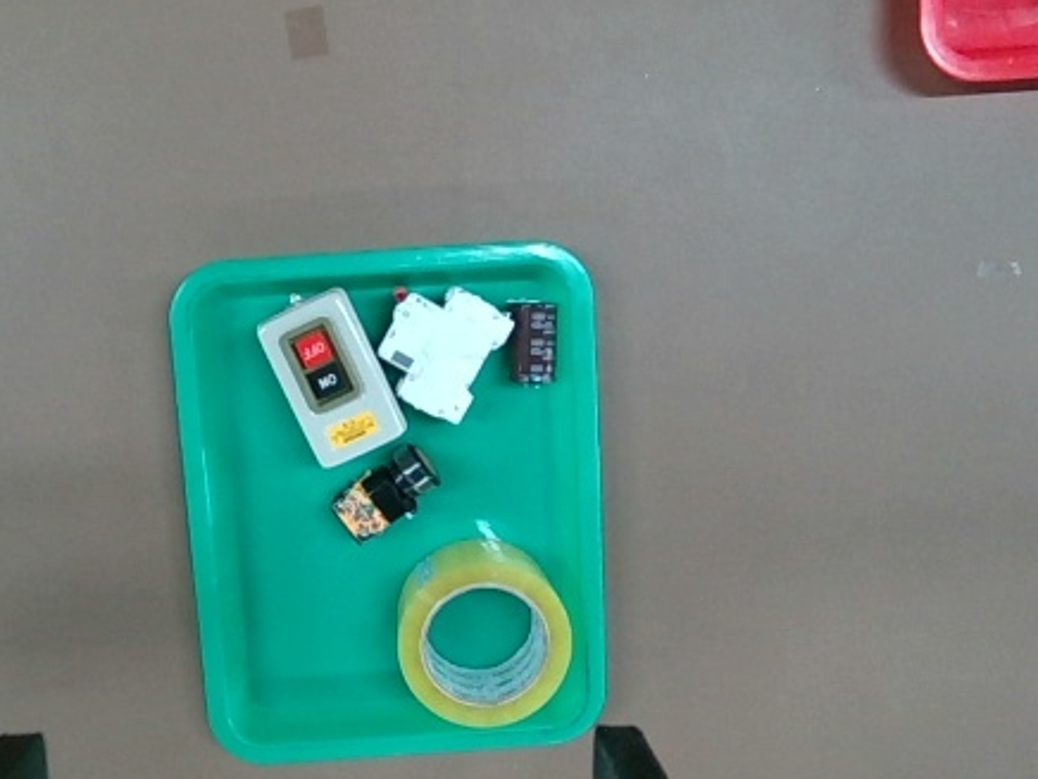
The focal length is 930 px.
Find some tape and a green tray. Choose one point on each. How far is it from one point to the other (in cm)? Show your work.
Tape: pixel (467, 696), depth ≈ 59.7 cm
Green tray: pixel (294, 596), depth ≈ 62.5 cm
Offset across the image ≈ 12.9 cm
Depth offset = 62.5 − 59.7 = 2.8 cm
Straight-line distance = √(offset across the image² + depth offset²) = √(12.9² + 2.8²) = 13.2 cm
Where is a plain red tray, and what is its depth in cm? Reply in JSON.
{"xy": [991, 29], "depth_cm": 58.0}
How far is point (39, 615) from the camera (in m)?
0.625
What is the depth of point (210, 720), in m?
0.619
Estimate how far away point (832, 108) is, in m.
0.586
